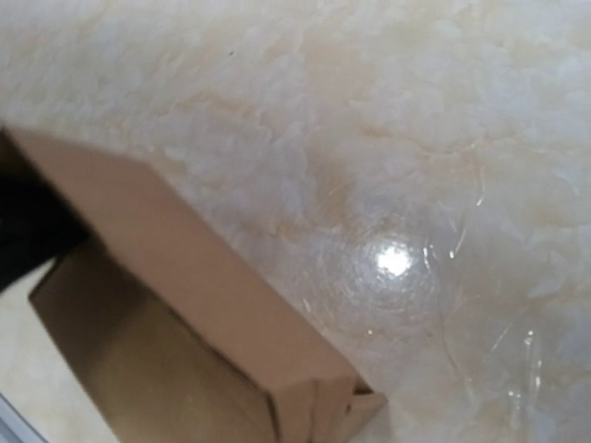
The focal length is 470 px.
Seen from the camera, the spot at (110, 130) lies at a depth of 313 millimetres.
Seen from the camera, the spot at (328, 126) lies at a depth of 268 millimetres.
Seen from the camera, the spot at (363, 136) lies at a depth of 260 millimetres.
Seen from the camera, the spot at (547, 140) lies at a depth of 231 millimetres.
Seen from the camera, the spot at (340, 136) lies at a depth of 264 millimetres.
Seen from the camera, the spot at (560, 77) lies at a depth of 240 millimetres.
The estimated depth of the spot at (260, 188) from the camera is 266 millimetres.
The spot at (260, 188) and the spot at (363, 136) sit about 65 millimetres from each other.
